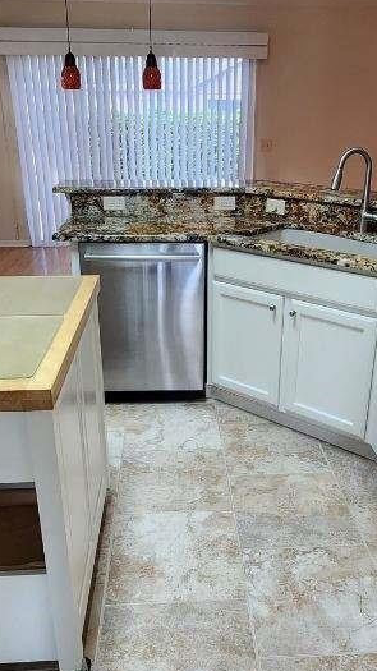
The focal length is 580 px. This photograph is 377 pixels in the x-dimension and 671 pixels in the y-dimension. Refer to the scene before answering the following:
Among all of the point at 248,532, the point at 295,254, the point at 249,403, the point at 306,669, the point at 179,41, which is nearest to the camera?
the point at 306,669

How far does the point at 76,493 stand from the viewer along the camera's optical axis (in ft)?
4.97

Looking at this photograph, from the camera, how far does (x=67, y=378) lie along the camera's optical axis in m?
1.40

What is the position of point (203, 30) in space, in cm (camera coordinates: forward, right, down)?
(613, 17, -316)

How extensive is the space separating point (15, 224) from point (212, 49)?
2.89 m

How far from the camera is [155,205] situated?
337 centimetres

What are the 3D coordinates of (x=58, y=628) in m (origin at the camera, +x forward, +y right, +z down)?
(1.40, -0.31, 0.70)

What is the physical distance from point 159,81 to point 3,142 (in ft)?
9.18

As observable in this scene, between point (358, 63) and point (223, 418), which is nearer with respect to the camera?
point (223, 418)

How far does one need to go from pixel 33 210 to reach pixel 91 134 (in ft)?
3.51

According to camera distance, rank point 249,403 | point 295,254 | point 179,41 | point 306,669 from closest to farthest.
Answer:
point 306,669
point 295,254
point 249,403
point 179,41

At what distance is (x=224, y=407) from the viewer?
2.92m

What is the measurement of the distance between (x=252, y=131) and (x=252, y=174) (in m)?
0.47

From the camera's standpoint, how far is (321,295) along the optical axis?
2357 millimetres

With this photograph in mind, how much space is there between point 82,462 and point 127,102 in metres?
5.59

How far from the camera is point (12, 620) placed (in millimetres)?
1407

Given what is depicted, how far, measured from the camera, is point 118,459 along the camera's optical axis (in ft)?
8.08

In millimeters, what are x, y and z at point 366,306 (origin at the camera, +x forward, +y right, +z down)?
(2225, 687, -111)

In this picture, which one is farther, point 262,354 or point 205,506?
point 262,354

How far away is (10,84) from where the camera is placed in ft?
20.8

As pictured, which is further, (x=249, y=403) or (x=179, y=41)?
(x=179, y=41)

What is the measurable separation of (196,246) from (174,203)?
76 centimetres

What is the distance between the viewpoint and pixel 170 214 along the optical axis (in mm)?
3206
